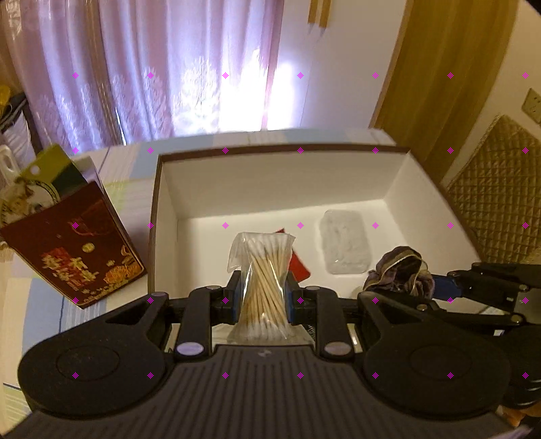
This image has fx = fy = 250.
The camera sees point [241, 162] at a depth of 0.28 m.
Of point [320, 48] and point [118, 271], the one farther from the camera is point [320, 48].
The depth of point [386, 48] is 0.42 m.
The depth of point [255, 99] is 1.33 m.
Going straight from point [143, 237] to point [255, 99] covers 1.24 m.
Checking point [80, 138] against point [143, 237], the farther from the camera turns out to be point [80, 138].
